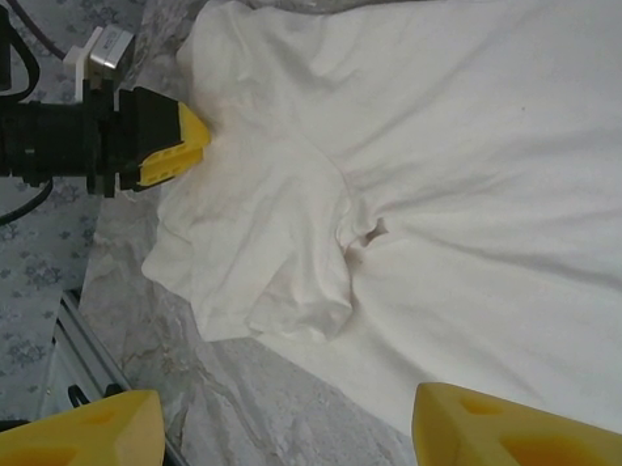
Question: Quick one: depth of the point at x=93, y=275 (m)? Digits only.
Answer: 0.612

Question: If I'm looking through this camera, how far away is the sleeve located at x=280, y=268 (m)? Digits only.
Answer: 0.359

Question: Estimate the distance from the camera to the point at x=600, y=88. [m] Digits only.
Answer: 0.221

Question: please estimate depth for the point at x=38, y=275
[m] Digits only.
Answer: 0.660

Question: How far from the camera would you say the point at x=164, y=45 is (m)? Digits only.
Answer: 0.527

